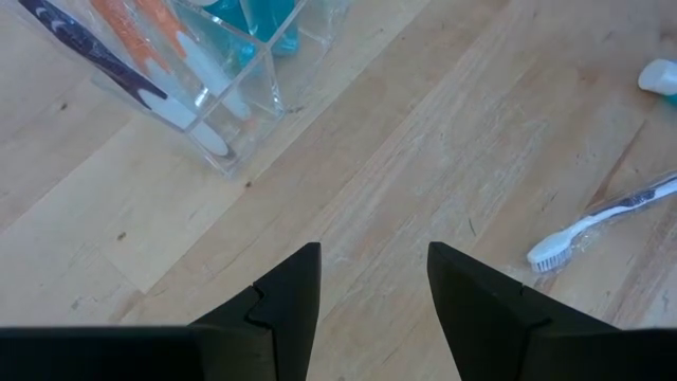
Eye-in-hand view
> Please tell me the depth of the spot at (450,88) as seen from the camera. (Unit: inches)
Approximately 10.1 inches.
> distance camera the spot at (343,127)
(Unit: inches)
Approximately 9.5 inches.
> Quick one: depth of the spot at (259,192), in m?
Approximately 0.228 meters.
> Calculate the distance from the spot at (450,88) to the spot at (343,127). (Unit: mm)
Approximately 87 millimeters.
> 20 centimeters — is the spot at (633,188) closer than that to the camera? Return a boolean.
False
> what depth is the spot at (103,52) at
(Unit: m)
Approximately 0.147 meters.
